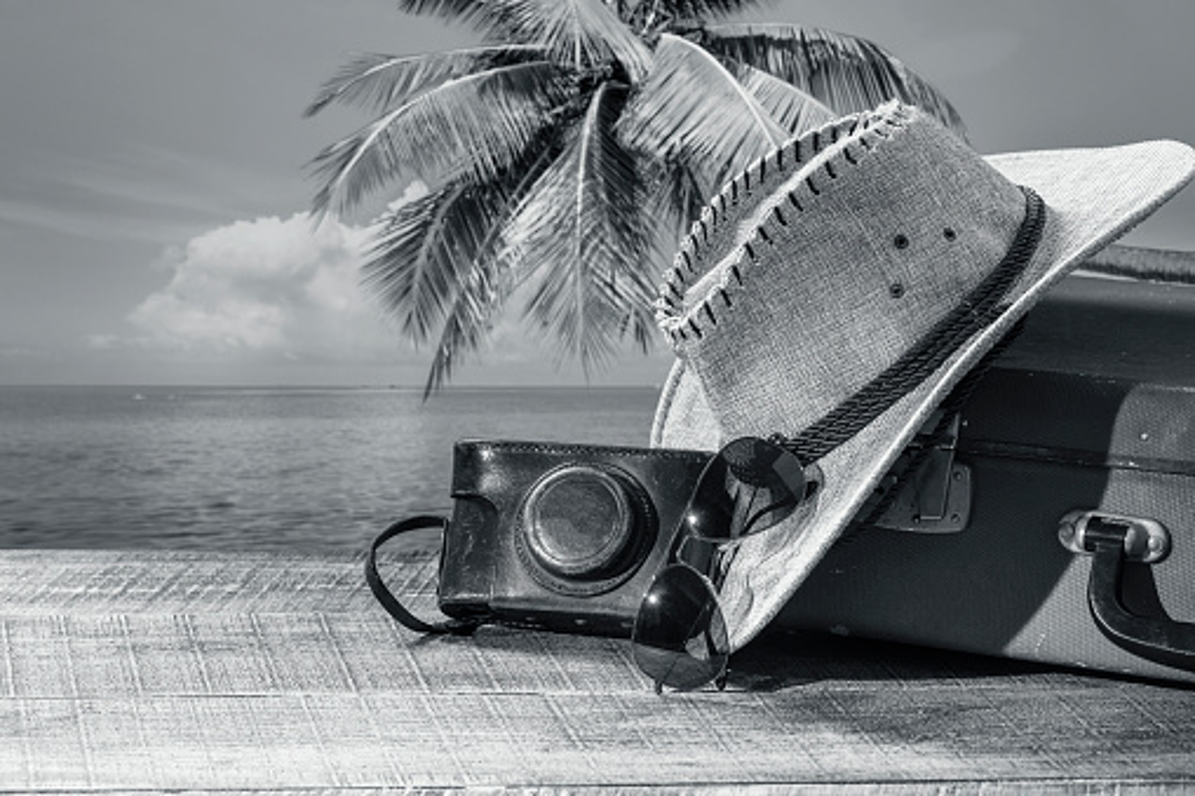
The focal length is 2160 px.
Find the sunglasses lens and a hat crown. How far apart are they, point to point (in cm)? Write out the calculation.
Sunglasses lens: pixel (682, 630), depth ≈ 102.7 cm
Hat crown: pixel (834, 264), depth ≈ 108.6 cm
Difference in the image plane ≈ 19.5 cm
Depth difference = 108.6 - 102.7 = 5.9 cm
Straight-line distance = √(difference in the image plane² + depth difference²) = √(19.5² + 5.9²) = 20.4 cm
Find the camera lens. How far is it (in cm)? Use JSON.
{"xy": [578, 522], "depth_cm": 109.8}
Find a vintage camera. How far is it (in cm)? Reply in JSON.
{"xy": [559, 531], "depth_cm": 110.4}
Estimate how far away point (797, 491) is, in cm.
105.6
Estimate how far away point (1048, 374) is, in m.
1.09
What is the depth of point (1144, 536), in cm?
107.5
